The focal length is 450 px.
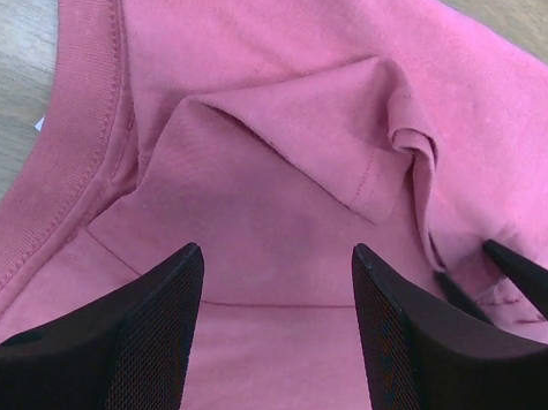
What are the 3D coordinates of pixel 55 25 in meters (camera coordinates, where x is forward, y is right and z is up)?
(0.158, -0.076, 0.062)

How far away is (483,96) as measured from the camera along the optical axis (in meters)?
0.21

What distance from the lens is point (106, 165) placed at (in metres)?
0.17

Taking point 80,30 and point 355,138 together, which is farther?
point 355,138

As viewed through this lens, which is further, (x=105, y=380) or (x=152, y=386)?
(x=152, y=386)

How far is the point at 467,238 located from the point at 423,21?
107 millimetres

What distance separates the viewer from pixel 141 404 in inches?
3.58

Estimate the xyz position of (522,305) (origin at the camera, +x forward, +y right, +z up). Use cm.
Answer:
(23.8, 13.4, -5.5)

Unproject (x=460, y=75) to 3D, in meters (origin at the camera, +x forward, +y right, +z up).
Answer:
(0.201, 0.086, 0.059)

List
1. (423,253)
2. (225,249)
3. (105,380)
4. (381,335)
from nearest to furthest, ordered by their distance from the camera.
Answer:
(105,380), (381,335), (225,249), (423,253)

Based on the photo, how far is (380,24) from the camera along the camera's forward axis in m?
0.19

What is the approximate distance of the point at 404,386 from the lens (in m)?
0.08

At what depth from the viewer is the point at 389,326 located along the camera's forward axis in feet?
0.29

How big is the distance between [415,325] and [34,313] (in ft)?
0.50

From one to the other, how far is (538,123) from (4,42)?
0.23 meters

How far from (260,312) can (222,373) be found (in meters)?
0.03

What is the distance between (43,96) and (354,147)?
119mm

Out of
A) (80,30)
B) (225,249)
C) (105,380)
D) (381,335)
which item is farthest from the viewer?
(225,249)

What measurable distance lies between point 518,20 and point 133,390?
23.2 centimetres

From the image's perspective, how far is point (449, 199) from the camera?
21.6 centimetres

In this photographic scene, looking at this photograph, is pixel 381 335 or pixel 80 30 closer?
pixel 381 335

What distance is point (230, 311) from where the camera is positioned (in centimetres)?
19.3

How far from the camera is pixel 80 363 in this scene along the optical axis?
0.07 m
